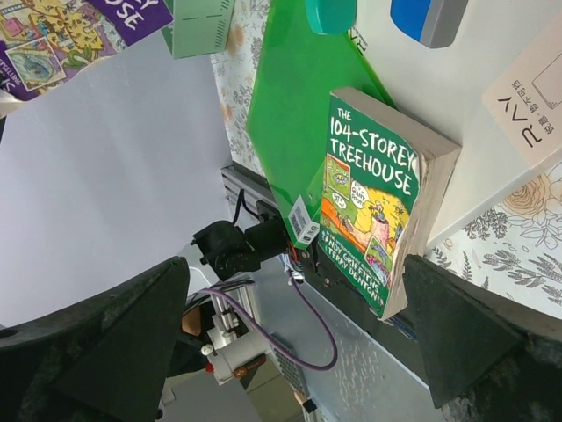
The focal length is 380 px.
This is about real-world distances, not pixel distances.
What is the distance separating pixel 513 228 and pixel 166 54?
723mm

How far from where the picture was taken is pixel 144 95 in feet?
2.568

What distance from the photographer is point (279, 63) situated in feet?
1.625

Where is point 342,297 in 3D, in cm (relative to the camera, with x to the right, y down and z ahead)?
(9.1, 12.7, 55.1)

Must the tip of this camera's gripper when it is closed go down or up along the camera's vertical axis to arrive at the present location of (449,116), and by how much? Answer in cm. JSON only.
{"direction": "up", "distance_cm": 9.0}

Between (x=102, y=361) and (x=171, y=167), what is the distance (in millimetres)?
805

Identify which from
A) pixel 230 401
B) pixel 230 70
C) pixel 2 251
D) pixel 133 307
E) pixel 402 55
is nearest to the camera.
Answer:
pixel 133 307

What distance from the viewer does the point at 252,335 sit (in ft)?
3.490

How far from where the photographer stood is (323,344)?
2.267 feet

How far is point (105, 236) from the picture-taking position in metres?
0.833

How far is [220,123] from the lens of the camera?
2.878 feet

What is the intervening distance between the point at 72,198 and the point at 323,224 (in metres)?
0.577

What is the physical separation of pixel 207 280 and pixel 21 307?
1.567 feet

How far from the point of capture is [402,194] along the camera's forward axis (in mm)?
302

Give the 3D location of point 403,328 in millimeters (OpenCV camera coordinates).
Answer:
(145, 138, 439)

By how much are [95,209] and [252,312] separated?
0.547 m

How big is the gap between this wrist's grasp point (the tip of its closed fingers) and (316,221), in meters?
0.368

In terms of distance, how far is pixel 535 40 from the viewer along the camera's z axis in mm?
208

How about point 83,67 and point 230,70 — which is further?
point 230,70

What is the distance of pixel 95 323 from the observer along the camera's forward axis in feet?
0.277

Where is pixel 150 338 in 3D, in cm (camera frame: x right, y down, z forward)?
(-3.8, 3.7, 11.2)

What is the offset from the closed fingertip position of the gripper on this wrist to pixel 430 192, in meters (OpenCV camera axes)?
(0.109, -0.034, 0.136)

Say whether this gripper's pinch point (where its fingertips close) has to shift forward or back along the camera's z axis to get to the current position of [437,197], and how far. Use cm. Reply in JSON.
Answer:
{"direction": "forward", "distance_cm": 14.5}

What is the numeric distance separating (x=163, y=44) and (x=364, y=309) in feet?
2.091

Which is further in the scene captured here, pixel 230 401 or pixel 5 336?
pixel 230 401

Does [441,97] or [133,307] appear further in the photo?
[441,97]

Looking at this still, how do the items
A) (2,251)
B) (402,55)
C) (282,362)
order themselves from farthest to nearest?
(282,362), (2,251), (402,55)
